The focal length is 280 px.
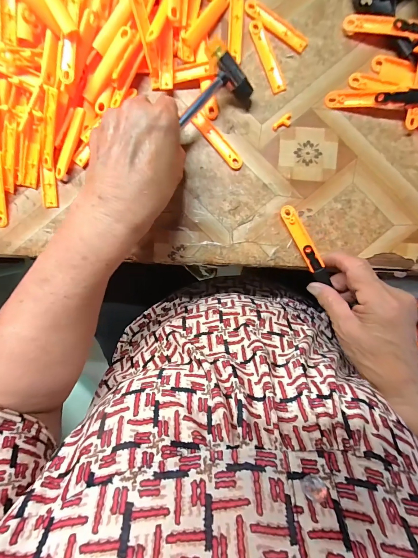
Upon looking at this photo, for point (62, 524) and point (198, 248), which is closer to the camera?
point (62, 524)

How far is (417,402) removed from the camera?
0.26 m

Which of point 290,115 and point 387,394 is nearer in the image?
point 387,394

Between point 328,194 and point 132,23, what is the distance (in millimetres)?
260

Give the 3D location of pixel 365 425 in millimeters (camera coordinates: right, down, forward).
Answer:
(112, 104, 198)

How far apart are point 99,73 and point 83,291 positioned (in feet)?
0.74

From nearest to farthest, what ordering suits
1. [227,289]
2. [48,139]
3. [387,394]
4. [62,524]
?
[62,524] < [387,394] < [48,139] < [227,289]

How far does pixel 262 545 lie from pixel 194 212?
267 mm

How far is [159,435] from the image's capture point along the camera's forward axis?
0.570 feet

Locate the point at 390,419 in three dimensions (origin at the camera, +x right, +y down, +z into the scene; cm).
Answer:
(13.8, 10.7, 21.2)

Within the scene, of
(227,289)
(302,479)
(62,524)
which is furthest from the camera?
(227,289)

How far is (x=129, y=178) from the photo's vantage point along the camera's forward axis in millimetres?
206

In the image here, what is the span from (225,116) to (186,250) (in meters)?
0.15

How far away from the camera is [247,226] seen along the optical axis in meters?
0.31

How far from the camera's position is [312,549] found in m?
0.13

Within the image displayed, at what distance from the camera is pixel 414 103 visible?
284mm

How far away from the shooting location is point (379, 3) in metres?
0.29

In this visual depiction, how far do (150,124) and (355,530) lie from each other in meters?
0.28

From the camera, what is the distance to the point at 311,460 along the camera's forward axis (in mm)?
168

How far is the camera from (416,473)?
180 millimetres

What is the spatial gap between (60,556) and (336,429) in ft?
0.55

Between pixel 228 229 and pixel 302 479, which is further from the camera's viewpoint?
pixel 228 229

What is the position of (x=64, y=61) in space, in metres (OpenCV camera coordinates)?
(-0.136, -0.205, 0.262)
